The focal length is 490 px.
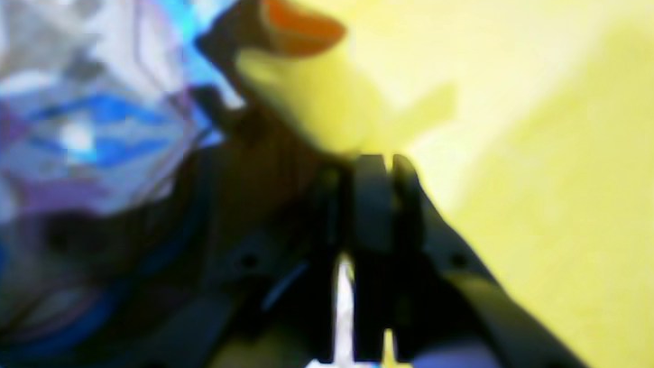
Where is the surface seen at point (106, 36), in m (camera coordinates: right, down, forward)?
(-0.039, -0.026, 0.092)

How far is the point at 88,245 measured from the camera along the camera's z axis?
9.6 centimetres

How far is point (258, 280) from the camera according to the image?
0.272 feet

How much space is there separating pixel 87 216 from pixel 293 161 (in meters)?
0.043

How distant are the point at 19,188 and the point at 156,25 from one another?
3.8 cm

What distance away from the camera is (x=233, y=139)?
4.14 inches

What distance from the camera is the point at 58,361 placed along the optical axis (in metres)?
0.098

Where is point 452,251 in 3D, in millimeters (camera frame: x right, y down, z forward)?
(23, 12, 88)

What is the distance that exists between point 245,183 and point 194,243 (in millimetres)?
17

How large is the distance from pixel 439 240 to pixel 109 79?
6.7 centimetres

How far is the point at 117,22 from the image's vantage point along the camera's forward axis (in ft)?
0.304

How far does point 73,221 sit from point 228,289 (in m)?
0.035

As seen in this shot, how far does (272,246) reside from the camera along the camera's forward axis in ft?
0.303

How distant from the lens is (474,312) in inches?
2.83

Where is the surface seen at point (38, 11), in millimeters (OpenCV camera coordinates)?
(-47, -28, 86)

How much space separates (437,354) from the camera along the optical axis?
87 mm

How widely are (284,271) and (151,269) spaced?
3.2 centimetres

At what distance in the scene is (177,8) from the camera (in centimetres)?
9.8
